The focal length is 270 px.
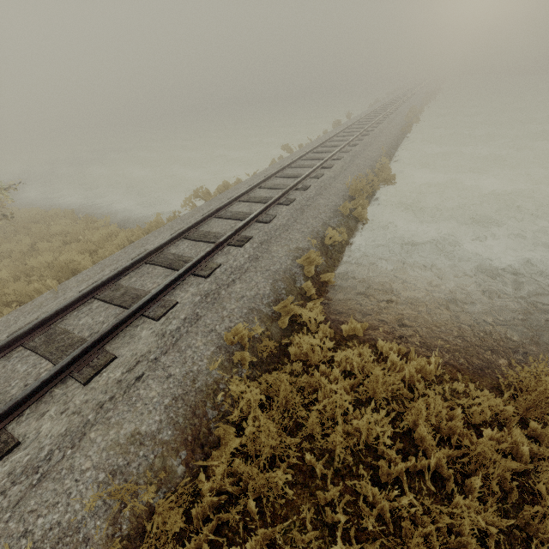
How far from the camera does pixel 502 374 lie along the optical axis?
4.16 m

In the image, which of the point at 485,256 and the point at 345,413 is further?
the point at 485,256

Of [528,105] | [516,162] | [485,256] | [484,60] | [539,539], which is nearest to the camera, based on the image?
[539,539]

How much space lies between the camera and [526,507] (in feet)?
8.89

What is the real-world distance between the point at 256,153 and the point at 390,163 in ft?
40.5

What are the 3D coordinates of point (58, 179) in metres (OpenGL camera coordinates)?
(-16.70, 7.34, -21.25)

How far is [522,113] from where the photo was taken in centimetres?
2309

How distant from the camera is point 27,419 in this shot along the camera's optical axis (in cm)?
368

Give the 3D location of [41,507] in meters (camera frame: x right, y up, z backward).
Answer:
(-2.52, -2.52, -2.97)

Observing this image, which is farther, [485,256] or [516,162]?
[516,162]

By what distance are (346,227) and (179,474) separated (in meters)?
7.11

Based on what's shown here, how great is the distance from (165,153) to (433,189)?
2412 cm

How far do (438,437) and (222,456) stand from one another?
2745mm

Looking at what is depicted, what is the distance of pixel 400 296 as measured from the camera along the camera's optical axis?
5895 millimetres

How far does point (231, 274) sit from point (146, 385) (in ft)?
9.14

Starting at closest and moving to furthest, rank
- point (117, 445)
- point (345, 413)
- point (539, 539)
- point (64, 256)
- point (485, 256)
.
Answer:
point (539, 539)
point (117, 445)
point (345, 413)
point (485, 256)
point (64, 256)

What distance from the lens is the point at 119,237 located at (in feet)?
29.6

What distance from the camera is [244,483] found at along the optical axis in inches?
126

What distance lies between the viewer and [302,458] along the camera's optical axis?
354 cm

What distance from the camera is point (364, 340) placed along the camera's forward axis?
498cm

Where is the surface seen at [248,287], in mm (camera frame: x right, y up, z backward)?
(-550, -280, -5773)

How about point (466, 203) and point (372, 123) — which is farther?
point (372, 123)
